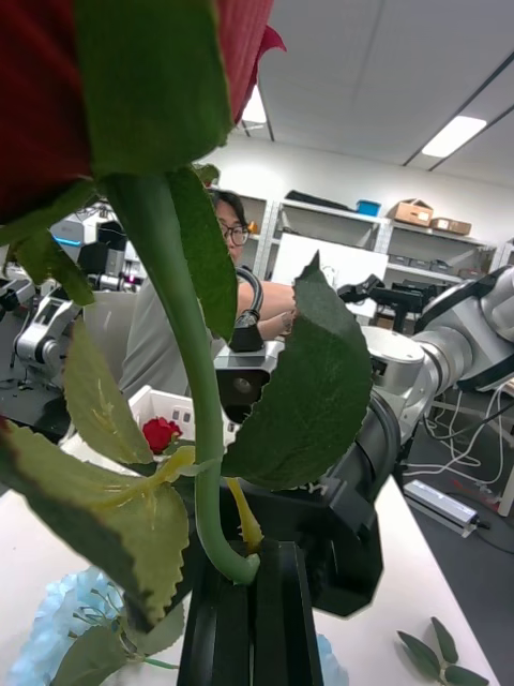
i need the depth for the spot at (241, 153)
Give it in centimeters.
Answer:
Approximately 554.1 cm.
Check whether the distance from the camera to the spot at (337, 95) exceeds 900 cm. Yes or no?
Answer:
No.
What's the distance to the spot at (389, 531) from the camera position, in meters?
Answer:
It's 0.787 m away.
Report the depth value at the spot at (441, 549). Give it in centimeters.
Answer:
Roughly 210.2 cm.
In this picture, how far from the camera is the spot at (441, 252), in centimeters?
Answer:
I'd say 503.7 cm.
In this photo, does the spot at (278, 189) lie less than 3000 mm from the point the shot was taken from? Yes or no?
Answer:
No.
